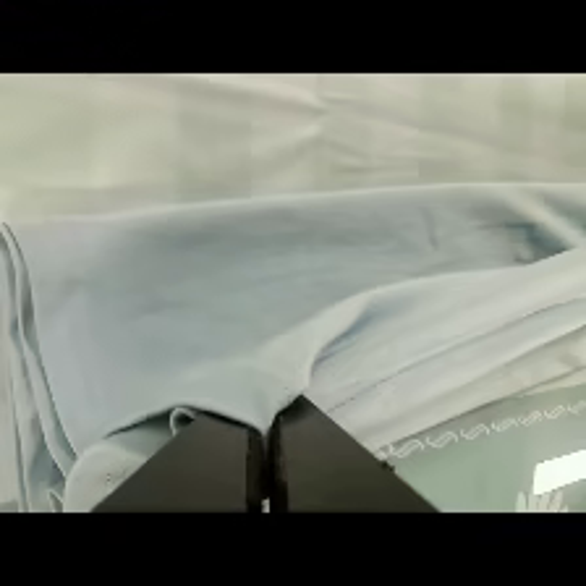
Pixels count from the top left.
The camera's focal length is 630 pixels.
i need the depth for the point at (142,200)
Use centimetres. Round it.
Roughly 27 centimetres.
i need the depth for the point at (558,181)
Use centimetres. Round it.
Roughly 46 centimetres.
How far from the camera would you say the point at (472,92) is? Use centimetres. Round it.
Roughly 39 centimetres.
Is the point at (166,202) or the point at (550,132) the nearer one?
The point at (166,202).
